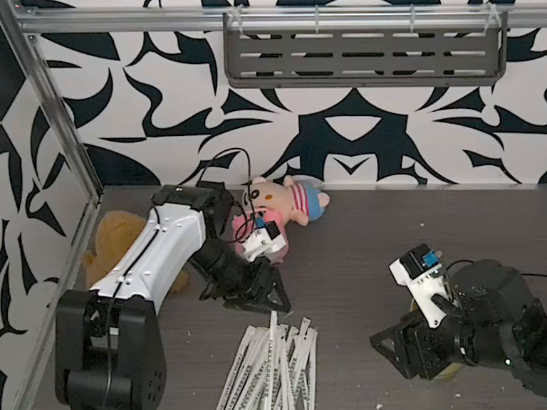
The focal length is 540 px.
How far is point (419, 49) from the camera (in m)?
1.01
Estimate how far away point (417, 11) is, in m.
0.93
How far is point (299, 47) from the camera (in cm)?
98.7
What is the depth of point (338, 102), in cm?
110.7
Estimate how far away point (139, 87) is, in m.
1.07
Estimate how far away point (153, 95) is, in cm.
108.6
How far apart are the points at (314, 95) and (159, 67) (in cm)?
30.2
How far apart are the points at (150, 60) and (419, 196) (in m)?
0.64
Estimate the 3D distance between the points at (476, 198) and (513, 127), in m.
0.17
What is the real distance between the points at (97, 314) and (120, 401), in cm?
9.1
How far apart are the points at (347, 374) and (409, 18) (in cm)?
62.8
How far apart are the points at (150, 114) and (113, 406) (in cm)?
74.9
